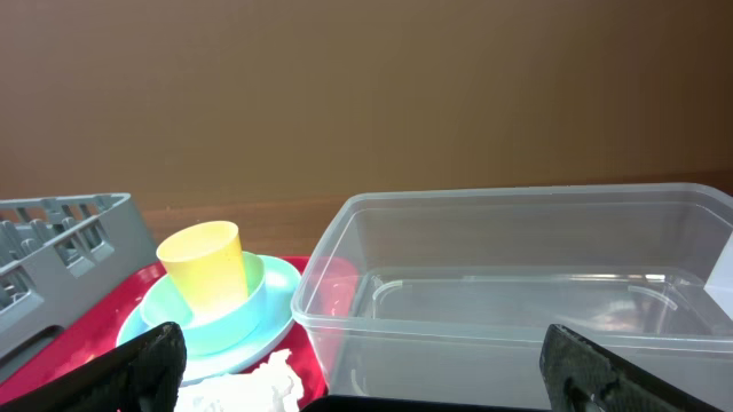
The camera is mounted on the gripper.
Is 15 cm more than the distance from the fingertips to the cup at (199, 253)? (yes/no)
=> No
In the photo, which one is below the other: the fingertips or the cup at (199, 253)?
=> The fingertips
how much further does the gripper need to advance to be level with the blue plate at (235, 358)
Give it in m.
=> 0.166 m
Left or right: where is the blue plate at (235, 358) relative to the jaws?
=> Left
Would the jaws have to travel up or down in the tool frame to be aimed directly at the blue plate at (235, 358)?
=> Down
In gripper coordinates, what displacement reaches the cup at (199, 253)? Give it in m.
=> 0.158 m to the left, 0.119 m down, 0.232 m forward
